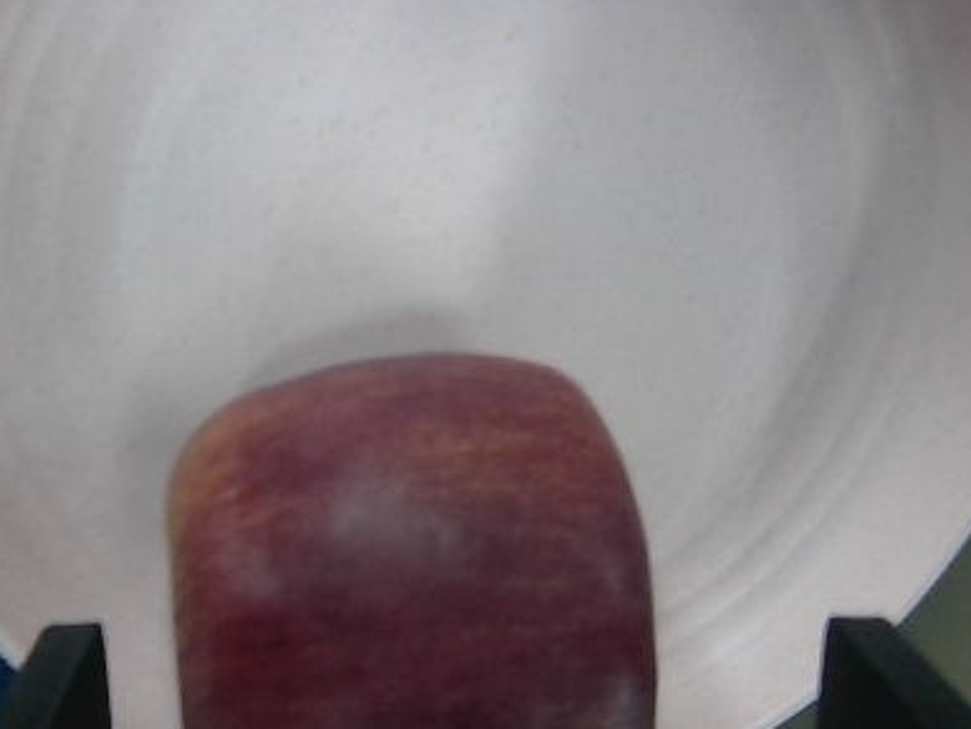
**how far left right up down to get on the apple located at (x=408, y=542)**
left by 0.01 metres / up by 0.02 metres

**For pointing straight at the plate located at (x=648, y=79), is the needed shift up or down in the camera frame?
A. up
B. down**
A

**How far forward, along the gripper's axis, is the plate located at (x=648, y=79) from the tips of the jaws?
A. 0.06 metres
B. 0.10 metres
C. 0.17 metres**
A

